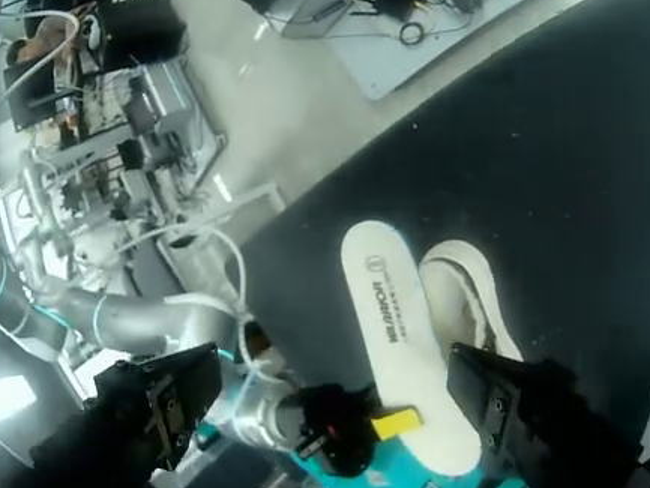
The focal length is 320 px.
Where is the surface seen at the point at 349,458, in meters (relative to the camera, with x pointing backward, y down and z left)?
(-0.287, 0.233, -0.025)

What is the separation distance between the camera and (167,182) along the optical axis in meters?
2.58

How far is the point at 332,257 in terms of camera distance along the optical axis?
0.46 metres

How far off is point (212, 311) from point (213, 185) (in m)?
1.82

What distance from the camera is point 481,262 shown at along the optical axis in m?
0.30

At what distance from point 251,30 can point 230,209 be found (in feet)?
2.94

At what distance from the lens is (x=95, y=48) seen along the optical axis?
1322mm

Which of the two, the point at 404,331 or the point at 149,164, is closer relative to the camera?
the point at 404,331

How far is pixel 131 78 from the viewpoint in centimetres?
155.4

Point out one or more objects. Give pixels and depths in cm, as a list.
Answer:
- insole (403, 341): 22.8 cm

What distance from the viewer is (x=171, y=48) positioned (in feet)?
5.31

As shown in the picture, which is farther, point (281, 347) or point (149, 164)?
point (149, 164)

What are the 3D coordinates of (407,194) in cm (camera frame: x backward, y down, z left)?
(-33.1, -5.3, -8.9)

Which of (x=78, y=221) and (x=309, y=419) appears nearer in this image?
(x=309, y=419)

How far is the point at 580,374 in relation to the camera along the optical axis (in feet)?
0.88

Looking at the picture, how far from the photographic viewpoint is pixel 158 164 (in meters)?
2.03

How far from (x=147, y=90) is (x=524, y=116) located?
201.7 cm

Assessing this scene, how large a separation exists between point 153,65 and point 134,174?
5.012 ft
